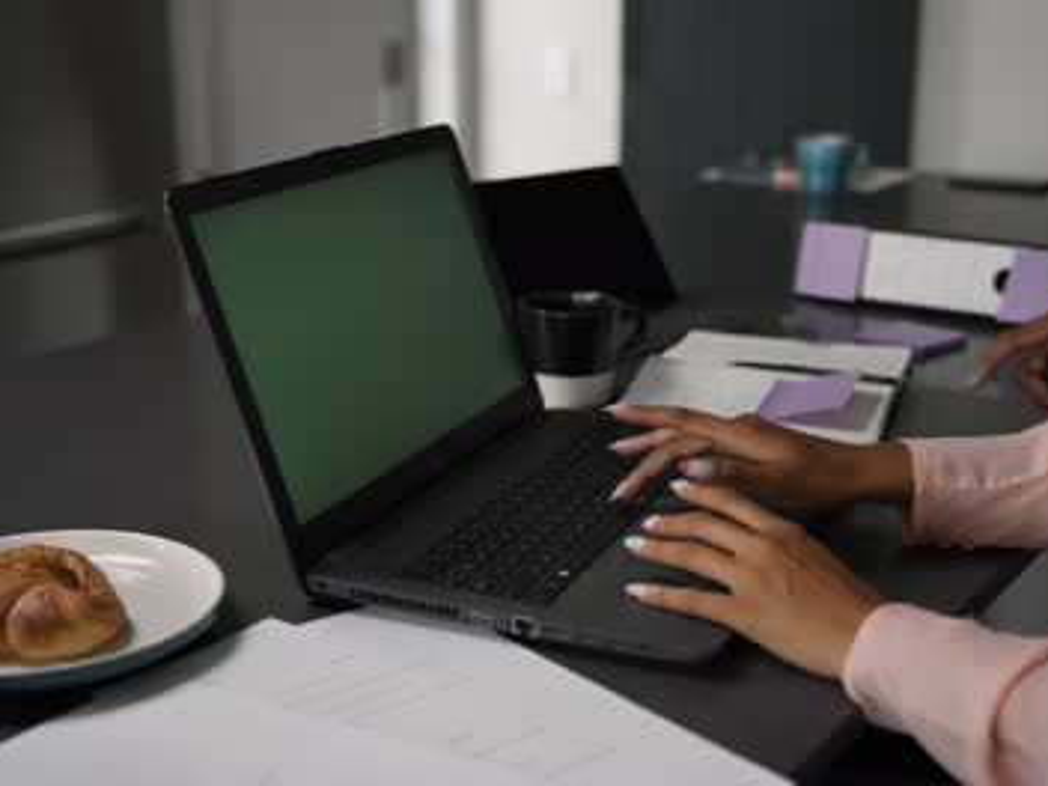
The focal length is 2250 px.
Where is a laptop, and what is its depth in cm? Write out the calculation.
Pixel: (412, 403)
Opposite edges: (245, 171), (662, 659)
Span in the image = sqrt((662 - 245)^2 + (659 - 171)^2) = 642 px
Actual span ≈ 43.7 cm
Distance from the camera = focal length * actual span / span in the image = 2250 * 43.7 / 642 = 153.2 cm
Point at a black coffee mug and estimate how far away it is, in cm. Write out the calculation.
Pixel: (576, 343)
Opposite edges: (567, 406), (585, 293)
Span in the image = sqrt((585 - 567)^2 + (406 - 293)^2) = 114 px
Actual span ≈ 9.2 cm
Distance from the camera = focal length * actual span / span in the image = 2250 * 9.2 / 114 = 181.6 cm
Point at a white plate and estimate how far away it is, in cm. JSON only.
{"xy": [123, 558], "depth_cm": 148.9}
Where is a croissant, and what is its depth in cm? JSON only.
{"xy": [28, 605], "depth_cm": 134.3}
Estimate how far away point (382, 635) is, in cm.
141.3
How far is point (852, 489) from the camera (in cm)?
157.9
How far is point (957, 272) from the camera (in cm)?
219.8
